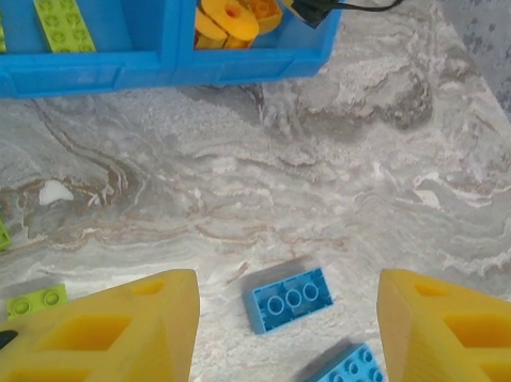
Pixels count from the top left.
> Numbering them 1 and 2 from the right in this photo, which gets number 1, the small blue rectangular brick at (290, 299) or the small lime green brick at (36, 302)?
The small blue rectangular brick
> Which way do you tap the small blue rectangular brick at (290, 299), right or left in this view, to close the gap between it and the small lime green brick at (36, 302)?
Left
